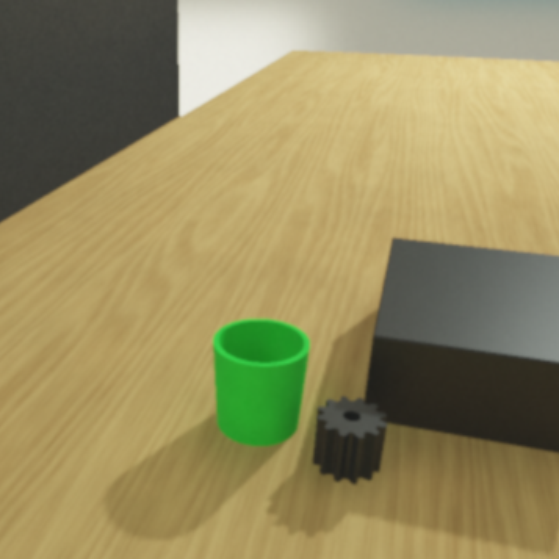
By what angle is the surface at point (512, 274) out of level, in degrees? 0°.
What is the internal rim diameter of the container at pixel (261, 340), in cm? 3.4 cm.
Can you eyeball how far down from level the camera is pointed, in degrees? 24°.
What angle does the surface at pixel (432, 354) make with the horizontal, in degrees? 89°.
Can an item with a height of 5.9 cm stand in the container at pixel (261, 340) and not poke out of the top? Nope.
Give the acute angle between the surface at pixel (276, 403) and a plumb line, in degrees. 3°.
